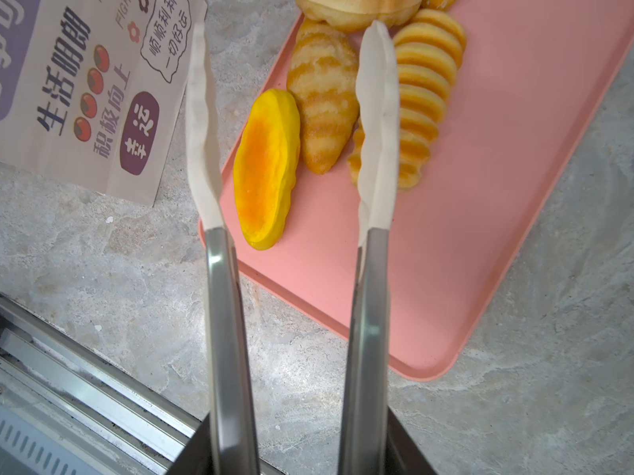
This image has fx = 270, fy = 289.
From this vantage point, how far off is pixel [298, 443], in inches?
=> Somewhere near 9.8 inches.
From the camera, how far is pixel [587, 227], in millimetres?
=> Its depth is about 254 millimetres.
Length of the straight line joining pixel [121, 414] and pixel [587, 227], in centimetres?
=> 47.9 centimetres
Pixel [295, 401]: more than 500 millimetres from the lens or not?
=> No
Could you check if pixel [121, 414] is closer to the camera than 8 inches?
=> No
